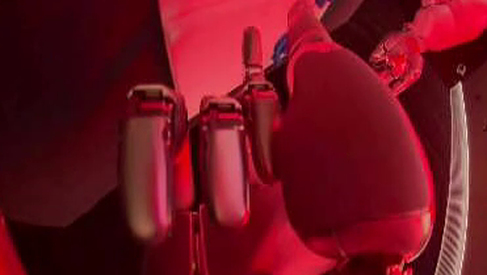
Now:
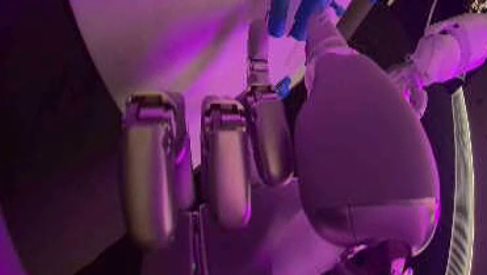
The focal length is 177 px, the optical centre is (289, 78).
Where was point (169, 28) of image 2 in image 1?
out of view
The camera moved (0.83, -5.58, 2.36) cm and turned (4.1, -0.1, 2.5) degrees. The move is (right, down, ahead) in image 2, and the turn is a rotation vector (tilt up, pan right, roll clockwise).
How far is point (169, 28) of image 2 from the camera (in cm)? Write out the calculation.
Match in image 1: out of view, so can't triangulate
Depth by eye: about 8.9 cm
